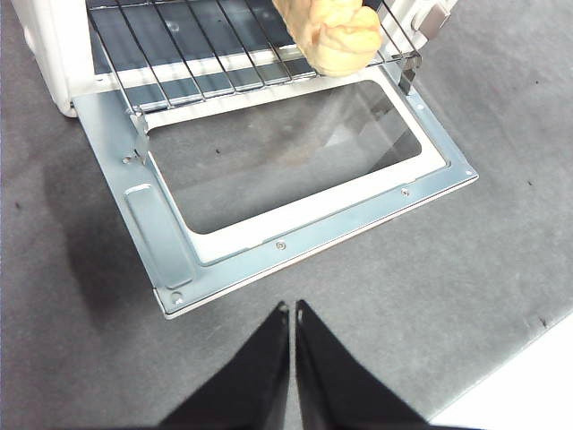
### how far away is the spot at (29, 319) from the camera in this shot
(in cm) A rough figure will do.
24 centimeters.

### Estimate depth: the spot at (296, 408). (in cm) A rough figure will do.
Close to 27 centimeters.

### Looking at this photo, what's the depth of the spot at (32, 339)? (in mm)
About 238 millimeters.

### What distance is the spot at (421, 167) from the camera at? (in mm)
358 millimeters from the camera.

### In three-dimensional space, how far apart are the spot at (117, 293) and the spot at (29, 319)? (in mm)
roughly 49 millimeters

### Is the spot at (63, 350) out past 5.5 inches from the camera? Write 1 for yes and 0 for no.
1

